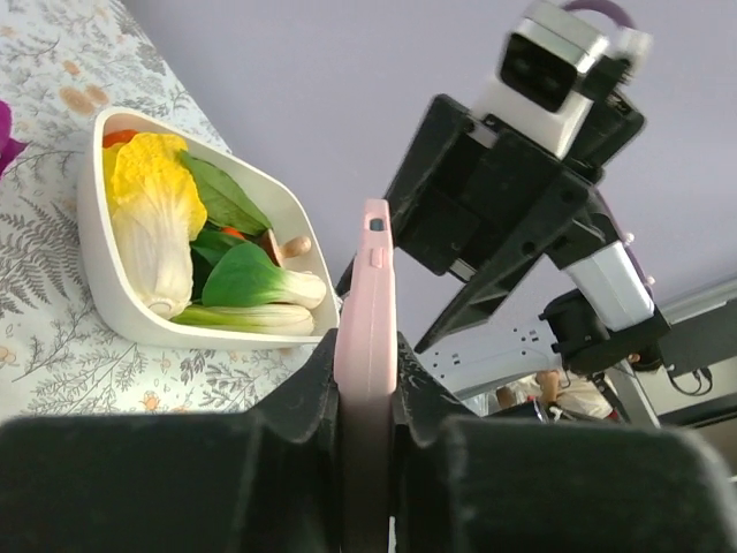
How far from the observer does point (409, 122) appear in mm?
781

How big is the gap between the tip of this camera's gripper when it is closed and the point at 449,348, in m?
0.487

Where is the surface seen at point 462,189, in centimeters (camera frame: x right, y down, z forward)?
(5.6, -5.5, 27.1)

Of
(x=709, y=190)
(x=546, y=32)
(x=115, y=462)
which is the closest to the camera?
(x=115, y=462)

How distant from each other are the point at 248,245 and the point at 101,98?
0.290m

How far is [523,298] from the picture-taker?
874 millimetres

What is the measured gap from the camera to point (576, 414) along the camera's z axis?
1.501m

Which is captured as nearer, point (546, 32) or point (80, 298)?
point (546, 32)

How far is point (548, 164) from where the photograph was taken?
24.3 centimetres

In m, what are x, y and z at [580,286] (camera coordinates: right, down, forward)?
(0.220, 0.006, 0.466)

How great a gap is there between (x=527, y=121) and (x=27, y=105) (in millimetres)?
524

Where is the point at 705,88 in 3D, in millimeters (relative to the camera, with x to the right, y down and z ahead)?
(510, -293, 676)

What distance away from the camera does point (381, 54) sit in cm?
74.2

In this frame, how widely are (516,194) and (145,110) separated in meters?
0.598

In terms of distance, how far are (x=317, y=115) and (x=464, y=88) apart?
26.0cm

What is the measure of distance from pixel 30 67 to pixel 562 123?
0.582 meters

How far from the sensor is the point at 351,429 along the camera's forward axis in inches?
3.54

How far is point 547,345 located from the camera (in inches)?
22.30

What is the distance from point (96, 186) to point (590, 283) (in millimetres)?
488

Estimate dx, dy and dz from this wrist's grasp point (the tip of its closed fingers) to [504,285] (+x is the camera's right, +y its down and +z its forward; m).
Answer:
(0.083, -0.017, 0.120)

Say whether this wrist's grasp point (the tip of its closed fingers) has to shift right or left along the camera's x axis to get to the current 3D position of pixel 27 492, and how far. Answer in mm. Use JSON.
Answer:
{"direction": "left", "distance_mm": 21}

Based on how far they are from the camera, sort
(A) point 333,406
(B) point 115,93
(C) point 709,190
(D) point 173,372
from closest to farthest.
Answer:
(A) point 333,406, (D) point 173,372, (B) point 115,93, (C) point 709,190

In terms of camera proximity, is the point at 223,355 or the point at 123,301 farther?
the point at 223,355

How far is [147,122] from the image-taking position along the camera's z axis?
511mm

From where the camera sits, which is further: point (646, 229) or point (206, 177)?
point (646, 229)

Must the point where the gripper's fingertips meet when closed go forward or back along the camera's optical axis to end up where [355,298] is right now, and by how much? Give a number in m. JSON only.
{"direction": "back", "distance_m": 0.035}

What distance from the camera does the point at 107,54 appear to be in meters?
0.632
